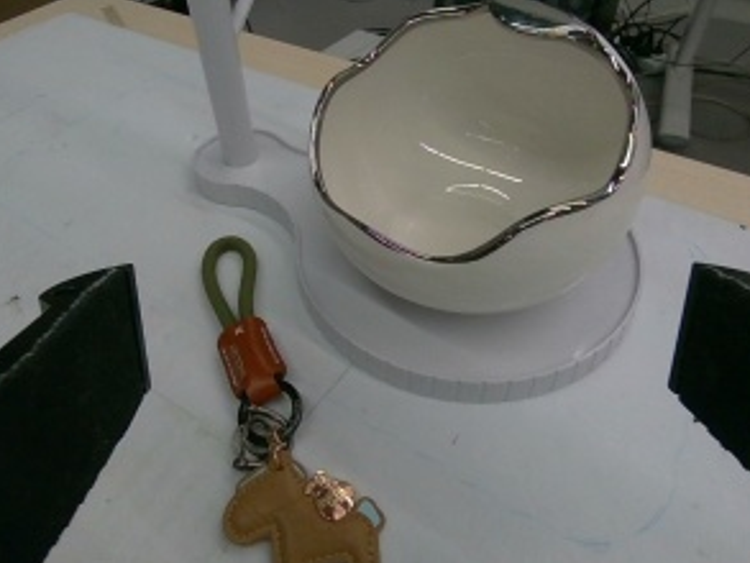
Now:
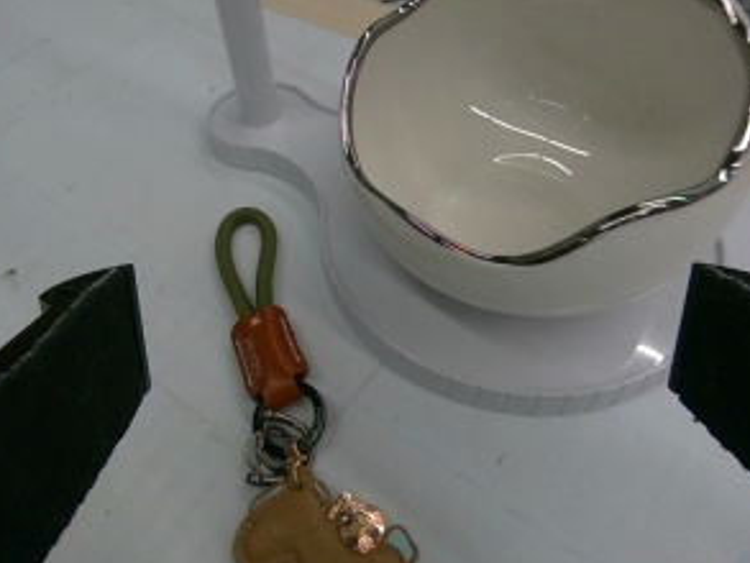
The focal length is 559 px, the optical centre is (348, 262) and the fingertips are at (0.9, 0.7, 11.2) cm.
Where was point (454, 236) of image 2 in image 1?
[403, 242]
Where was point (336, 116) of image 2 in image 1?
[306, 155]
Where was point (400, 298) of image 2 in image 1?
[365, 306]
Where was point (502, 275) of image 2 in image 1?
[444, 274]
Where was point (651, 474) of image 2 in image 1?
[584, 445]
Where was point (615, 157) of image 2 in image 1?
[542, 182]
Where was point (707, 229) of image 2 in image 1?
[610, 231]
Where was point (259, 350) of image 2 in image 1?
[243, 355]
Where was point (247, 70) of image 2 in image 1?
[228, 117]
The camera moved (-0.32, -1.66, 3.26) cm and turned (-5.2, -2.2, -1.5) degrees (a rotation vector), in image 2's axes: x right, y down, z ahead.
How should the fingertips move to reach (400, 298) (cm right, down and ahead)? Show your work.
Match in image 1: (365, 306)
Lens distortion: small
Corrected for the turn = (365, 306) rotated by (5.2, 2.2, 1.5) degrees = (386, 256)
Disparity in y = 256 − 298 = -42 px
Pixels from centre = 256 − 262 = -6 px
Depth = (focal length × move down − pixels from centre × move ahead) / disparity = (559 × (-1.66) − (-6) × 3.26) / (-42) = (-927.94 − (-19.56)) / (-42) = -908.38 / (-42) = 21.6 cm
Right of the camera = (x − centre x) × depth / focal length = (400 − 348) × 21.6 / 559 = 2.0 cm
Down from the camera = (y − centre y) × depth / focal length = (298 − 262) × 21.6 / 559 = 1.4 cm
From the fingertips = (right, down, depth) − fingertips = (2.0, 1.4, 21.6) − (0.9, 0.7, 11.2) = (1.1, 0.7, 10.4) cm
If I closed now, would that point be between the fingertips? no
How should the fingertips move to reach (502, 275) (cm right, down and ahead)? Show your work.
Match in image 1: (444, 274)
Lens distortion: small
Corrected for the turn = (444, 274) rotated by (5.2, 2.2, 1.5) degrees = (467, 226)
Disparity in y = 226 − 275 = -49 px
Pixels from centre = 226 − 262 = -36 px
Depth = (focal length × move down − pixels from centre × move ahead) / disparity = (559 × (-1.66) − (-36) × 3.26) / (-49) = (-927.94 − (-117.36)) / (-49) = -810.58 / (-49) = 16.5 cm
Right of the camera = (x − centre x) × depth / focal length = (502 − 348) × 16.5 / 559 = 4.5 cm
Down from the camera = (y − centre y) × depth / focal length = (275 − 262) × 16.5 / 559 = 0.4 cm
From the fingertips = (right, down, depth) − fingertips = (4.5, 0.4, 16.5) − (0.9, 0.7, 11.2) = (3.6, -0.3, 5.3) cm
If I closed now, would that point be between the fingertips? no
